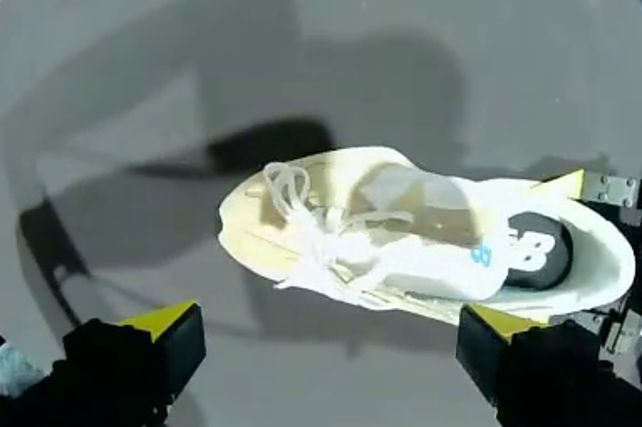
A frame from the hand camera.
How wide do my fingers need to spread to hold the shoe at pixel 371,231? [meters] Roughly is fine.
0.08 meters.
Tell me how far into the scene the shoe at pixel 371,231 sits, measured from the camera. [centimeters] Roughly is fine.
20 centimeters.
